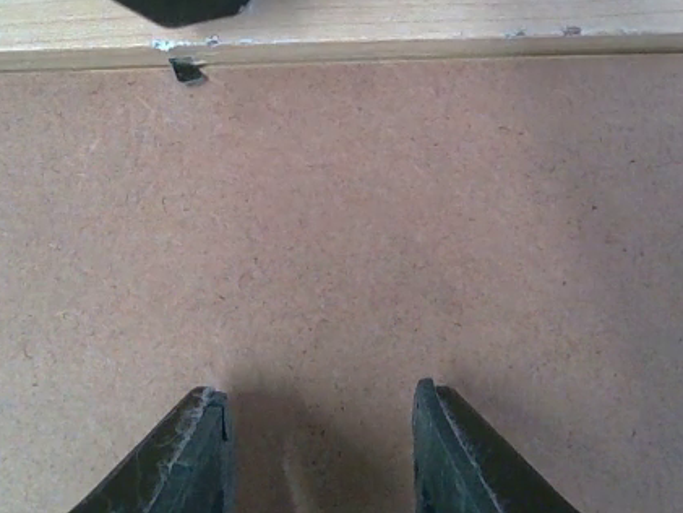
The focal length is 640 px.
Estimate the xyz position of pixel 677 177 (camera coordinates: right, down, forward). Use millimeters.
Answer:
(61, -14, 116)

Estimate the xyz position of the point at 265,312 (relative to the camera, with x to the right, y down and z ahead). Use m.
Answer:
(-0.013, 0.009, 0.105)

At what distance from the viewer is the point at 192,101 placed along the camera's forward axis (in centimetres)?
11.0

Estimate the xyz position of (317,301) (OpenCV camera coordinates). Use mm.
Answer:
(-4, 7, 106)

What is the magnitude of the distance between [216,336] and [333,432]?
2.4 centimetres

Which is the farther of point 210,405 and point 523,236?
point 523,236

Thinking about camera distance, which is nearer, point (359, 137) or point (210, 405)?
point (210, 405)

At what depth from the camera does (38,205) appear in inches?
4.08

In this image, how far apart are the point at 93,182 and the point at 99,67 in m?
0.02

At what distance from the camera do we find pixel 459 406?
0.09 m

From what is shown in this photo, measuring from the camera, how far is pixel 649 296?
111mm

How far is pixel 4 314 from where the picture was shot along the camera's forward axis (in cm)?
10.0

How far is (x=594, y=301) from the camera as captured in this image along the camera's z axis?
110 mm

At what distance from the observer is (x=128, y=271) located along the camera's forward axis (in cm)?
10.3

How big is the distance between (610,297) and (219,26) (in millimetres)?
82

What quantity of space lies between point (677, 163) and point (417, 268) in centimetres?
5.3

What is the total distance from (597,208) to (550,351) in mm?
27

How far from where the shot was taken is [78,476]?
0.10 metres

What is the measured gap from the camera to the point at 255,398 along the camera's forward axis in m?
0.10

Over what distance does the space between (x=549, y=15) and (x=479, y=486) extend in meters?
0.08
